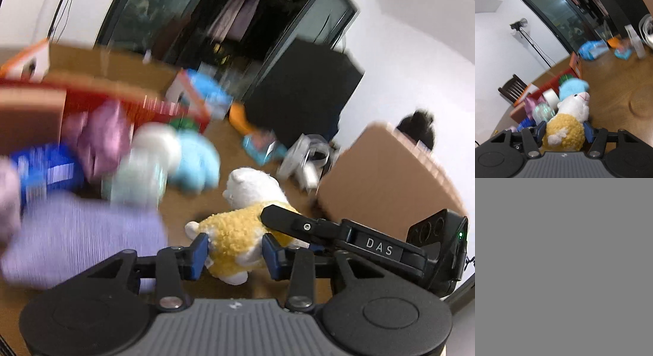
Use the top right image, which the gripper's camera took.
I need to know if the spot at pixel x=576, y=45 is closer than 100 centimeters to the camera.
no
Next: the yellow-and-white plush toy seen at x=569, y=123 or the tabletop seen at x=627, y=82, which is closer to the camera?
the yellow-and-white plush toy
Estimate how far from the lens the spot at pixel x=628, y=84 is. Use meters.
0.197 meters
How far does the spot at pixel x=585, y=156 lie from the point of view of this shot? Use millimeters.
49 millimeters
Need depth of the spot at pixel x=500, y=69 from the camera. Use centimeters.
117.1 centimeters
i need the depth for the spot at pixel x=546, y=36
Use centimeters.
176.6 centimeters
